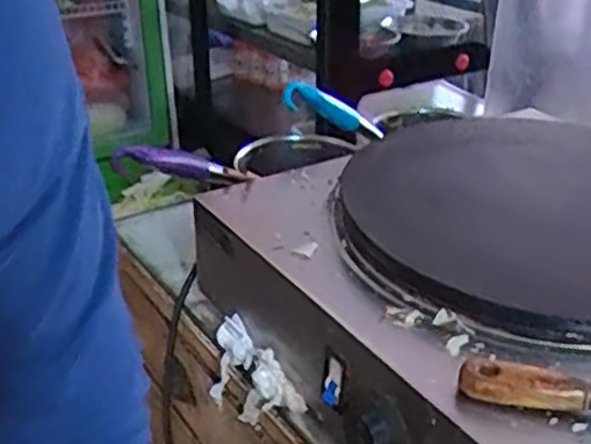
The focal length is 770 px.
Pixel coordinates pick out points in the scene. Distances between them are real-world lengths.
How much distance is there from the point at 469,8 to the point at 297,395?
1627 mm

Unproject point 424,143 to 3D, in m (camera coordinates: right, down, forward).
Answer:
(0.143, -0.087, 0.858)

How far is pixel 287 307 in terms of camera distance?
0.66m

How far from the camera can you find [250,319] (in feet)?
2.36

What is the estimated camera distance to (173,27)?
1.92 metres

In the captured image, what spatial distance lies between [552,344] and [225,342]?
0.31m

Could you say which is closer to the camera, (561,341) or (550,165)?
(561,341)

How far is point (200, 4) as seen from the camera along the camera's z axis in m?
1.87

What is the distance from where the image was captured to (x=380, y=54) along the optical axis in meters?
1.54

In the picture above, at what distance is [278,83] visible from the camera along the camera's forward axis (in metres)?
2.08

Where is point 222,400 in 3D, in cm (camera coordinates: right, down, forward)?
(-7.1, 17.2, 74.7)

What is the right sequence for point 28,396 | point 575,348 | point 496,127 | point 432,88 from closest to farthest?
1. point 28,396
2. point 575,348
3. point 496,127
4. point 432,88

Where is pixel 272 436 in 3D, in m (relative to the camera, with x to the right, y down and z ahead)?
(-0.021, 0.192, 0.695)

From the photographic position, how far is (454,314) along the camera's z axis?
1.946 ft

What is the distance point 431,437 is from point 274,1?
4.774 ft

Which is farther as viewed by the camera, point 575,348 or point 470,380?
point 575,348

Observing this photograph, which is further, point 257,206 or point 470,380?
point 257,206

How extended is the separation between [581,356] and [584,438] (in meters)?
0.09

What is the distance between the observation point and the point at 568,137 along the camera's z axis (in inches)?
33.41

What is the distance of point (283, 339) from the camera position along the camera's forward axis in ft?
2.25

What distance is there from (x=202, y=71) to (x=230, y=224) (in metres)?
1.27

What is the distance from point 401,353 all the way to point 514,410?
0.301 ft

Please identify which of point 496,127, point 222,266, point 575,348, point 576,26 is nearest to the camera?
point 575,348
